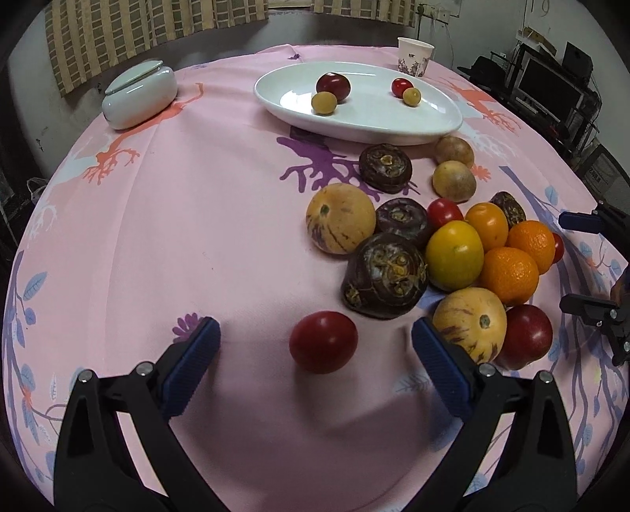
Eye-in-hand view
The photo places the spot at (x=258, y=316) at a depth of 125 mm.
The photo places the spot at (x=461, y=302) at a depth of 104 mm.
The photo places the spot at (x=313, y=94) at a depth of 273 mm.
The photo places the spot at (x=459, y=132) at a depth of 254 mm.
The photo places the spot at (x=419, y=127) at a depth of 237 mm.
